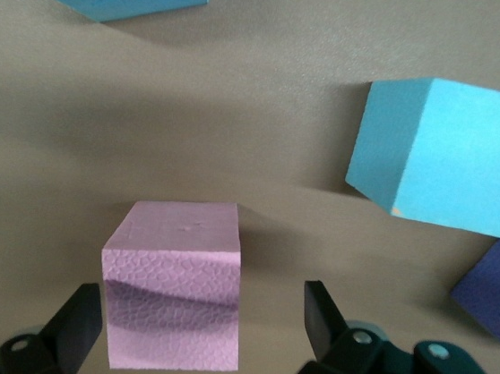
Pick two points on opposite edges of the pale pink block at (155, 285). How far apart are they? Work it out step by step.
Physical size ≈ 5.5 cm
Opposite edges: (104, 284), (239, 287)
Size in pixels = √((239 - 104)² + (287 - 284)²) = 135 px
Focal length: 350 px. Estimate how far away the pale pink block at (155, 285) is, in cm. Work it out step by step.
Distance = focal length · physical size / size in pixels = 350 · 5.5 / 135 = 14.3 cm
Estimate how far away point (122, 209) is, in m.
0.20
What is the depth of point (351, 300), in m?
0.21
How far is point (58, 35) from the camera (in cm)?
18.5
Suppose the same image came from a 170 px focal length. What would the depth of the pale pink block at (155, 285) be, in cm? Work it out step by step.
Distance = focal length · physical size / size in pixels = 170 · 5.5 / 135 = 6.9 cm
